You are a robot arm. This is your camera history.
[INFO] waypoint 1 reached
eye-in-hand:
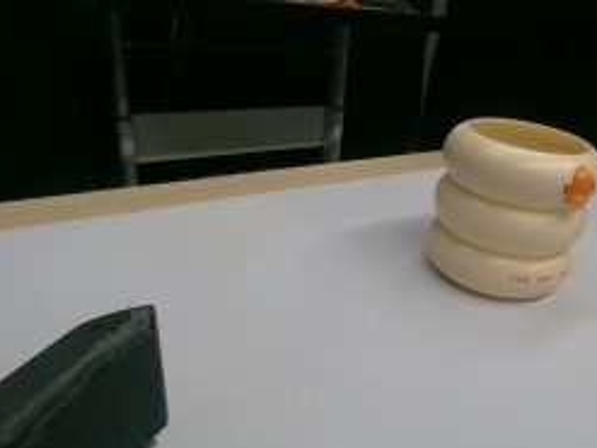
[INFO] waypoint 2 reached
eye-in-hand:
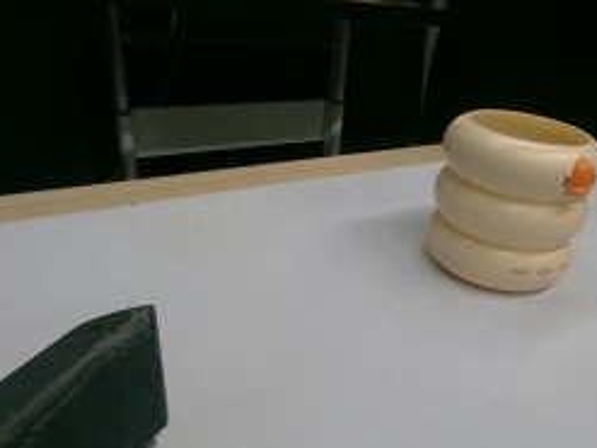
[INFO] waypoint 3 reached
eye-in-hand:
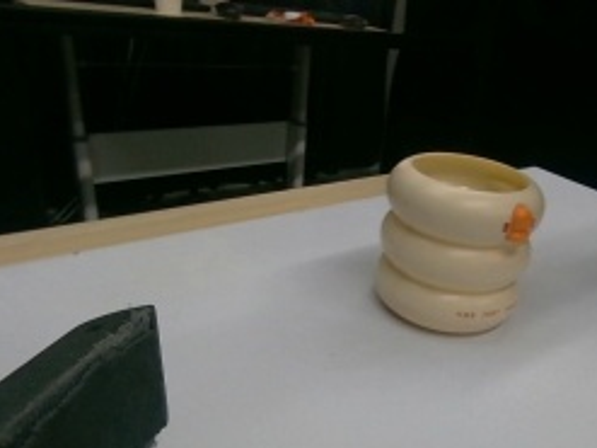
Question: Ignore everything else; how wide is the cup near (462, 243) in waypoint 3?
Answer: I'd estimate 97 millimeters.

